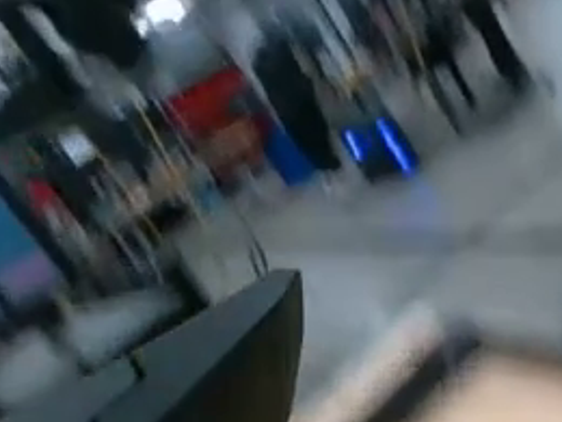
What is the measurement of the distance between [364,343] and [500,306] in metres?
0.704

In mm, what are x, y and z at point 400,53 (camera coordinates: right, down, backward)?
(964, -1270, -5527)

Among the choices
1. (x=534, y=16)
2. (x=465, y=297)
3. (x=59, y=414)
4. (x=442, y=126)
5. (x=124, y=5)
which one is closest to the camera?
(x=59, y=414)

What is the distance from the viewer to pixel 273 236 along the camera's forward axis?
19.202 ft

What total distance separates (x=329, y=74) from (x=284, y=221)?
51.14 inches

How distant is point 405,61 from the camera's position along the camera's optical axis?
5535 mm

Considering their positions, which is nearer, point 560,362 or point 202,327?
point 202,327

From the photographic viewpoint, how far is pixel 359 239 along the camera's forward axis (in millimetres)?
4572

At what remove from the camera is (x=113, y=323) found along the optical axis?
1290mm

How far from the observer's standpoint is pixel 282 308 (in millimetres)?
96

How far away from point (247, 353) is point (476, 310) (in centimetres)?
287.0

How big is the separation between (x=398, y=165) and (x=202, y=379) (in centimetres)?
537.5

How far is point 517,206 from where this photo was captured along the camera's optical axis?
138.08 inches

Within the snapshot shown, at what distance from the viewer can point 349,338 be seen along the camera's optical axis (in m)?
3.327

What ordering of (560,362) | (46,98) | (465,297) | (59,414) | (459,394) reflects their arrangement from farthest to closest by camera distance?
(465,297) → (459,394) → (560,362) → (46,98) → (59,414)

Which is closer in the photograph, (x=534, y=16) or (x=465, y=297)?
(x=465, y=297)

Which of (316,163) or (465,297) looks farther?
(316,163)

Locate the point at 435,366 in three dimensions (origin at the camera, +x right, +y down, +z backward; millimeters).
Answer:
(170, 171, -761)

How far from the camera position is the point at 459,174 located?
14.941 ft

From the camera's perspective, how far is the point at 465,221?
3759 mm

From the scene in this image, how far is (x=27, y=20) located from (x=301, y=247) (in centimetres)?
466.9

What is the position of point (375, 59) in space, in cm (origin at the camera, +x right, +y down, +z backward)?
(76.7, -123.0, -562.3)

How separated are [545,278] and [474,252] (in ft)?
2.150
